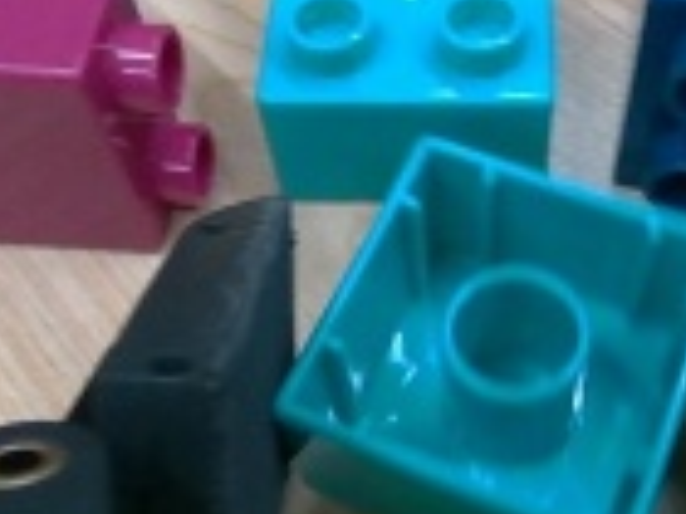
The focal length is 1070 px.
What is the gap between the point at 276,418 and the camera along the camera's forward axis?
82 millimetres

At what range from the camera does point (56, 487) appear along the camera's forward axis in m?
0.06

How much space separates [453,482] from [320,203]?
0.196 feet

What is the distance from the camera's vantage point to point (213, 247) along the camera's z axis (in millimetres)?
88

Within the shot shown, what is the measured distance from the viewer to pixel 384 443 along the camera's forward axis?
0.07m

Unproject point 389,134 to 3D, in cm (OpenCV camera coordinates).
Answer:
(0.5, -1.3, 11.5)

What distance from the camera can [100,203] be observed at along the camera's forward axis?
0.12 metres

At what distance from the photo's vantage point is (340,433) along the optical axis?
0.07m

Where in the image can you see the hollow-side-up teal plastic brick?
[507,369]

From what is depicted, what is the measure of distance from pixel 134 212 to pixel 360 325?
0.04 metres

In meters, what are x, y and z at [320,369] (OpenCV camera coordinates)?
(-0.001, 0.008, 0.078)

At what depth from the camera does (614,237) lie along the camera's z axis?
0.08 metres

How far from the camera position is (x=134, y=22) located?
0.11 metres
